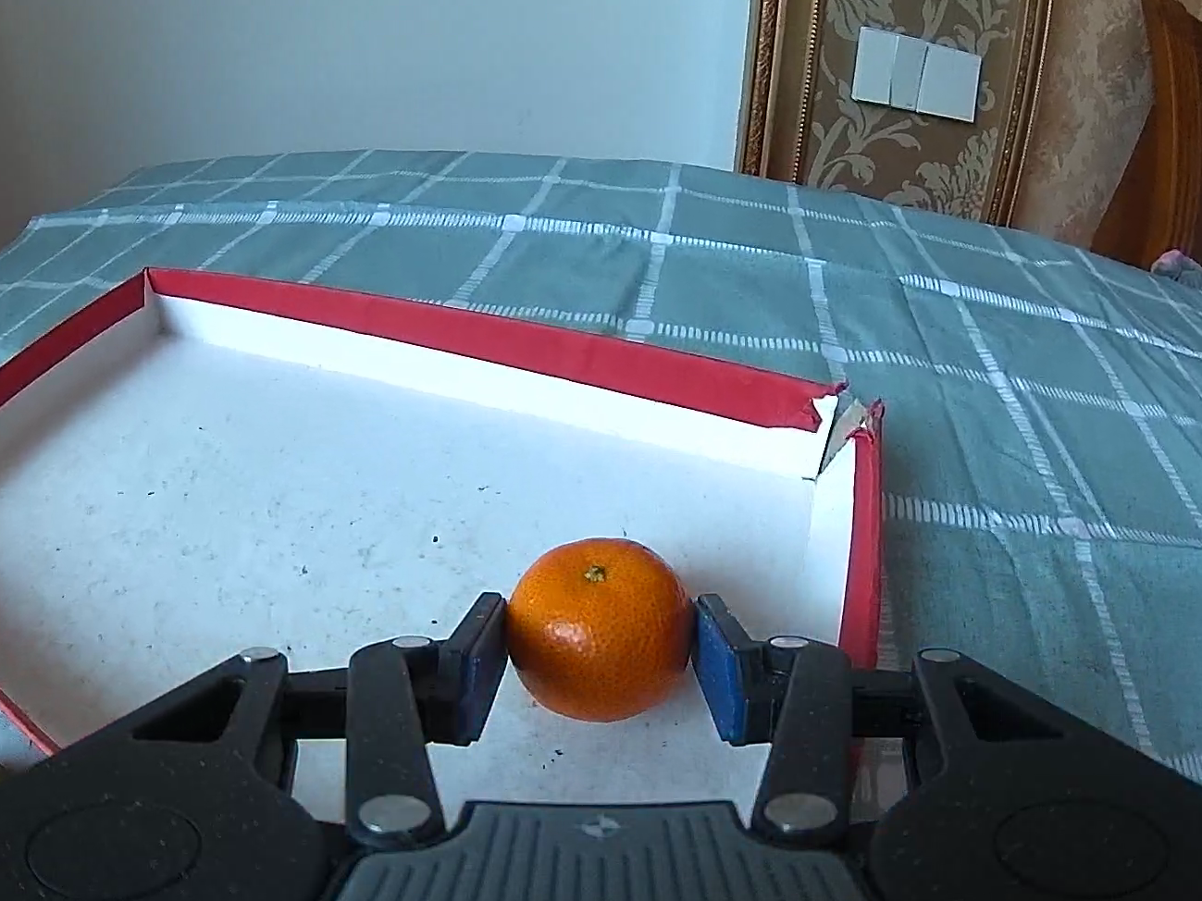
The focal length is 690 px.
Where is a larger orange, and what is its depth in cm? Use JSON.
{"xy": [598, 614], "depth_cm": 12.7}
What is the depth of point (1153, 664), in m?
0.166
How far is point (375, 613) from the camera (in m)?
0.179
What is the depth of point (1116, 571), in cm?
20.0
